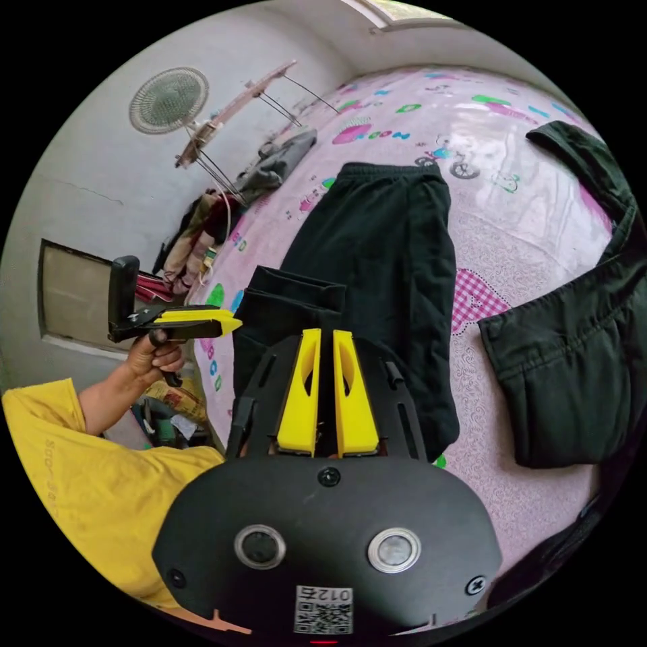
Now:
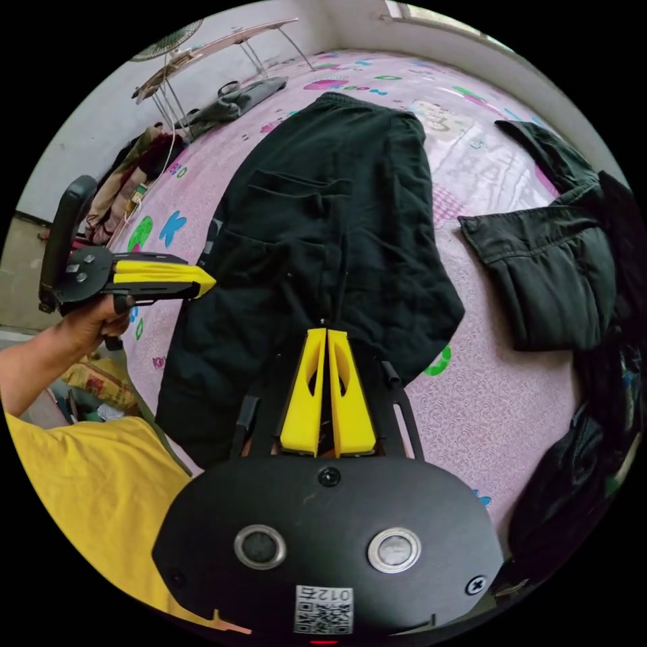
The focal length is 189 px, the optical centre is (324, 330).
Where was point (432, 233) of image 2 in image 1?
[446, 349]
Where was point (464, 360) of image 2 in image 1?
[460, 468]
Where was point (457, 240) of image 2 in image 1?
[475, 349]
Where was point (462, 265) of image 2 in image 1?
[475, 379]
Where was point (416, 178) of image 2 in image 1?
[435, 279]
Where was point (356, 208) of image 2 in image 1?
[376, 321]
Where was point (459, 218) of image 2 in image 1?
[481, 321]
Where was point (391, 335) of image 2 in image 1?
hidden
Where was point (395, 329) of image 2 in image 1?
hidden
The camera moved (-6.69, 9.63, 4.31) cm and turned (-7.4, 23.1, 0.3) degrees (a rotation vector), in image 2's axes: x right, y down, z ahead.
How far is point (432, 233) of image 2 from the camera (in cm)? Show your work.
Same point in image 1: (446, 349)
Lens distortion: too large to triangulate
Depth ≈ 16.3 cm
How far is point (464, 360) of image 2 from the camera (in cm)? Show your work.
Same point in image 1: (460, 468)
Lens distortion: too large to triangulate
Depth ≈ 16.1 cm
